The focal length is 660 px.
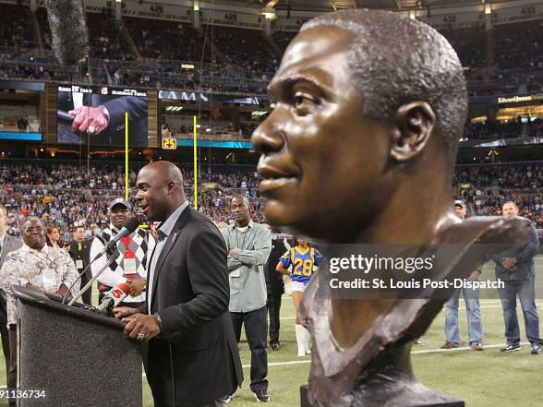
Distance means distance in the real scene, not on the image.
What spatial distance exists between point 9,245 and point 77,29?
2.21 metres

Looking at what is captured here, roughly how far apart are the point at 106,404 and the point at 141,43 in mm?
31708

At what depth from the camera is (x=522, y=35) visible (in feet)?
107

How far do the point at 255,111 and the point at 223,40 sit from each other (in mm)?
3991

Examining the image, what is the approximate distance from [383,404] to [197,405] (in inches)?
71.3

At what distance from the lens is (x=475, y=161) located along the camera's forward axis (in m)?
34.5

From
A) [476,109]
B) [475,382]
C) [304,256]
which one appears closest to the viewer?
[475,382]

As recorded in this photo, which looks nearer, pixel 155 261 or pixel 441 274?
pixel 441 274

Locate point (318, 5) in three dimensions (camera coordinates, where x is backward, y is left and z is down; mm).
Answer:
(-31372, -2212, -9419)

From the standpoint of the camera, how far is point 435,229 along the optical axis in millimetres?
1054

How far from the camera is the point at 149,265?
294 centimetres

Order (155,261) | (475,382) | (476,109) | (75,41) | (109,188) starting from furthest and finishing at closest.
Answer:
(476,109)
(109,188)
(475,382)
(75,41)
(155,261)

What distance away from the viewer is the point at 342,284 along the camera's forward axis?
1134 millimetres

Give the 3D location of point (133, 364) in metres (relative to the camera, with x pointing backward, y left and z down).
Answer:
(-2.53, 0.53, 0.62)

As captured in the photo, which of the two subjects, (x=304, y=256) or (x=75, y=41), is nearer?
(x=75, y=41)

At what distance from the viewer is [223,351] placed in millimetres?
2858

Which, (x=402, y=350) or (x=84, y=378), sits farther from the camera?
(x=84, y=378)

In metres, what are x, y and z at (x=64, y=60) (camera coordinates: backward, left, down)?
(-4.38, 1.38, -0.95)

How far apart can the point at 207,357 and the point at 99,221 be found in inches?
880

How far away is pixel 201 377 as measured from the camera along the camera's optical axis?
2.72 metres

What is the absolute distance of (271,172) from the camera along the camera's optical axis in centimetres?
101

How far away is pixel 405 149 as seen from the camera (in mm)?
1000

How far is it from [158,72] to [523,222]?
29.5m
